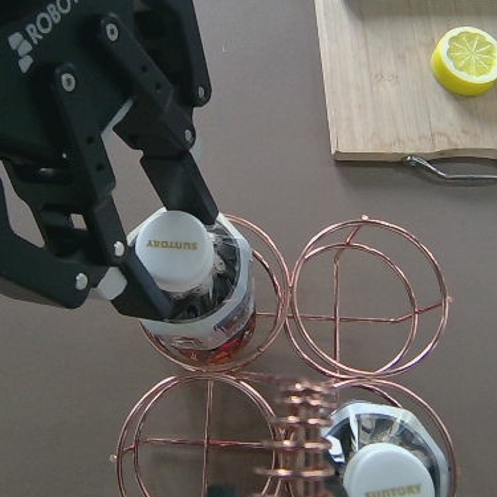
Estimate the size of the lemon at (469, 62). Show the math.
True span ≈ 6.1 cm
Opposite edges: (443, 36), (492, 86)
Span in pixels = √((492 − 443)² + (86 − 36)²) = 70 px
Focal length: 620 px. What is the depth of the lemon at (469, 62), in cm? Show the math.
Depth = focal length × true span ÷ span in pixels = 620 × 6.1 ÷ 70 = 54.0 cm
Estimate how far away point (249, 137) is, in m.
0.52
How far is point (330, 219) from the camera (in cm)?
50.0
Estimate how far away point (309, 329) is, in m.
0.46
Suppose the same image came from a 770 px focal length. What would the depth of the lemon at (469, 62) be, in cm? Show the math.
Depth = focal length × true span ÷ span in pixels = 770 × 6.1 ÷ 70 = 67.1 cm
